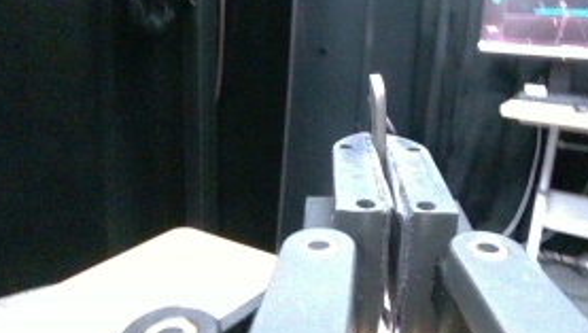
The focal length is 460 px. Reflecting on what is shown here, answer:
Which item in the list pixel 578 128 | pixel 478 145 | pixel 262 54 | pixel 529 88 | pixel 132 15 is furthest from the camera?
pixel 478 145

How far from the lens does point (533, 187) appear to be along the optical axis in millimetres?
1849

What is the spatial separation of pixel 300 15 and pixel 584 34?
98.7 centimetres

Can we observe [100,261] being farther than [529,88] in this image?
No

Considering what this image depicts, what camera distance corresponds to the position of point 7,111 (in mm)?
1132

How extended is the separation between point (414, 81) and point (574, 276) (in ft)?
3.422

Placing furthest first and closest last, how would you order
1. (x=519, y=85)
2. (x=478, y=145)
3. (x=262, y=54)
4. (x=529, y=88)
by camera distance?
(x=478, y=145) → (x=519, y=85) → (x=529, y=88) → (x=262, y=54)

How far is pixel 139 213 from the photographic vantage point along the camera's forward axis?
4.983 feet

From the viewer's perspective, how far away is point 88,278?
2.056 feet

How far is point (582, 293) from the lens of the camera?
1.664 meters

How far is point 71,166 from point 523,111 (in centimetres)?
128.2

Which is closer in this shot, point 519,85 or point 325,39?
point 325,39

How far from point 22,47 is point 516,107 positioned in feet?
4.396

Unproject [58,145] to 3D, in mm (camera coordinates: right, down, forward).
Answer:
(-607, -57, 1253)

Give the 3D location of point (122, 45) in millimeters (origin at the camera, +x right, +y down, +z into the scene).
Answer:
(-489, -349, 1354)

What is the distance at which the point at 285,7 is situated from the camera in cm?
144.0

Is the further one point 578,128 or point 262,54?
point 262,54

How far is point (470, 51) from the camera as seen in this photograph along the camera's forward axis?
6.280ft

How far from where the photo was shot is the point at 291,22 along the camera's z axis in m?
1.445

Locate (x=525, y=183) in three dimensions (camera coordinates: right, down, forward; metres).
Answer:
(0.983, 0.073, 1.880)

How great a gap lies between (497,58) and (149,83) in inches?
54.10

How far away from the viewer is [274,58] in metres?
1.501

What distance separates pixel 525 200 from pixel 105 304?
1753 millimetres
